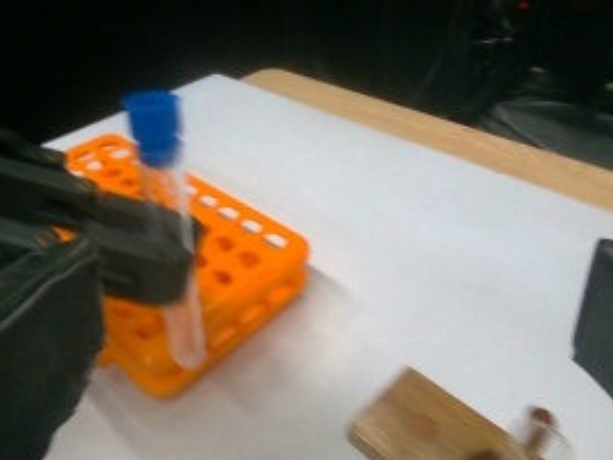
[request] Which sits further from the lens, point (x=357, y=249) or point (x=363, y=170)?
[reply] Point (x=363, y=170).
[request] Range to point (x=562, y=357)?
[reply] 28.4 centimeters.
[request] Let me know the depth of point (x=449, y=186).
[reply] 42.4 centimeters.
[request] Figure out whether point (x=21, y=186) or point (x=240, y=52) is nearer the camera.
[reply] Point (x=21, y=186).
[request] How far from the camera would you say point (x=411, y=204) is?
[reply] 40.5 centimeters.
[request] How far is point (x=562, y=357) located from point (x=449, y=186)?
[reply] 18.0 centimeters.
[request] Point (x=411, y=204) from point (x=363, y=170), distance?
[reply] 6.5 centimeters.
